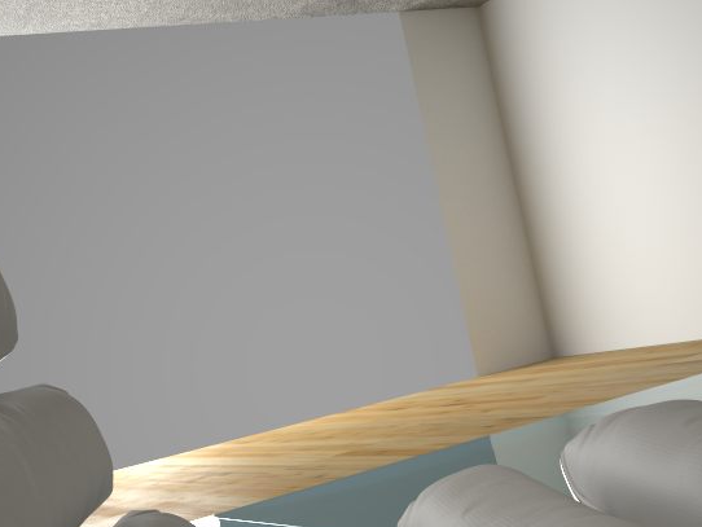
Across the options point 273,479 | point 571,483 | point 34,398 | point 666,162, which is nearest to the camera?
point 34,398

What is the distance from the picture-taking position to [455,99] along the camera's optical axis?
305 inches

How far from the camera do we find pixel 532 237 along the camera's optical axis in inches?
308

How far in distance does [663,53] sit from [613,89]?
45 centimetres

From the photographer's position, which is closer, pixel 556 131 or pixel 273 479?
pixel 273 479

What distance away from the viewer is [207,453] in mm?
6017

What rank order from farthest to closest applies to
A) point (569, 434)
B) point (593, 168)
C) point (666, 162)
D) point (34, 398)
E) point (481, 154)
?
point (481, 154) → point (593, 168) → point (666, 162) → point (569, 434) → point (34, 398)

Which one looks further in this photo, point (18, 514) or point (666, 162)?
point (666, 162)

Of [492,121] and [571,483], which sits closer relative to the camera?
[571,483]

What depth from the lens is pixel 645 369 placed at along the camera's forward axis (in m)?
5.57

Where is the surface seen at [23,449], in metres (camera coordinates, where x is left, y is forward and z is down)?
(0.18, 0.63, 0.10)

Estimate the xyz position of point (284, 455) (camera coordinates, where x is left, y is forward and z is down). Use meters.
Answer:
(0.30, 5.12, 0.86)

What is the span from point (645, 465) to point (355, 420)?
17.6ft

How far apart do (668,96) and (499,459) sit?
368cm

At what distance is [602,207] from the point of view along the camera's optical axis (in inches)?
284

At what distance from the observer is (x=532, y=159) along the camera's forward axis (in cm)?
771

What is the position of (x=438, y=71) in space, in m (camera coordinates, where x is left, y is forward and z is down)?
(-0.58, 7.71, -1.27)

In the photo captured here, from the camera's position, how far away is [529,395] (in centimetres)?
550

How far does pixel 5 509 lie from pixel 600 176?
6.90 metres

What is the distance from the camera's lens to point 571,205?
294 inches

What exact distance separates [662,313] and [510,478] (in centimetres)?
631

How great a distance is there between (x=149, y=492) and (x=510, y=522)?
4.19 m

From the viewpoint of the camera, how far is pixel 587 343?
24.7 ft
